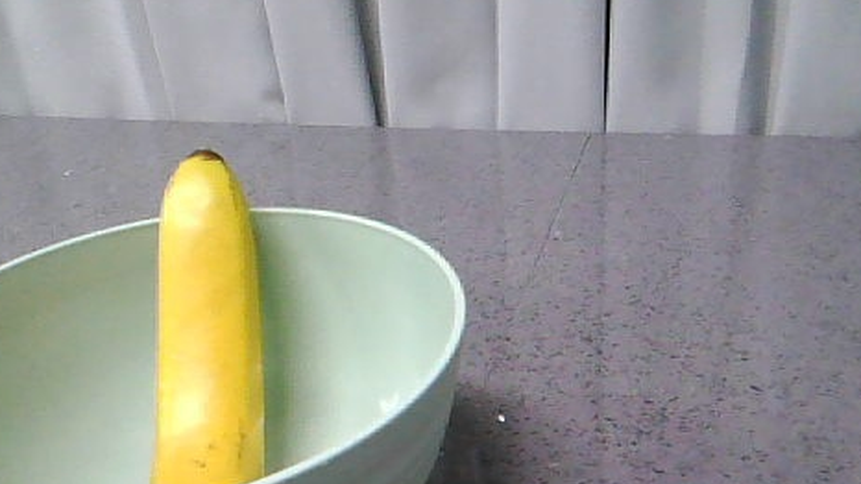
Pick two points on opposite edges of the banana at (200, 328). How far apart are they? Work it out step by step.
Physical size ≈ 4.0 cm
Opposite edges: (157, 328), (263, 328)
Apparent size = 263 - 157 = 106 px
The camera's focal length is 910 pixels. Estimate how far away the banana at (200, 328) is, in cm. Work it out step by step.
Depth = focal length * physical size / apparent size = 910 * 4.0 / 106 = 34.3 cm
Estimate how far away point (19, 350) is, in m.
0.36
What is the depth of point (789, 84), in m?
0.68
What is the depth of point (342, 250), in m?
0.38
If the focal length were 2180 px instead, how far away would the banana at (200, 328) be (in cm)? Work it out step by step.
Depth = focal length * physical size / apparent size = 2180 * 4.0 / 106 = 82.3 cm
